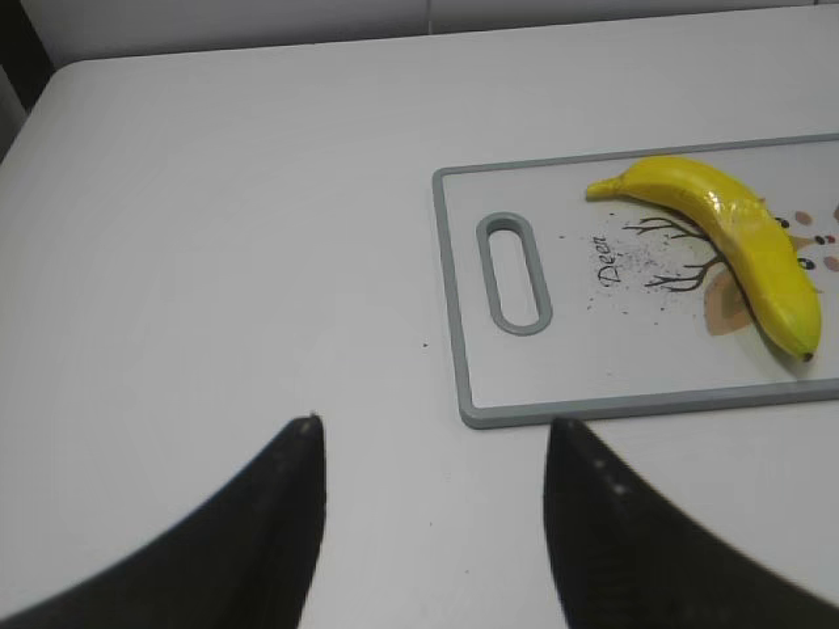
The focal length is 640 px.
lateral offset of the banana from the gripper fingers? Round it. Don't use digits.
Right by twenty centimetres
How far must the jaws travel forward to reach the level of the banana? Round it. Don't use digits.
Thirty-one centimetres
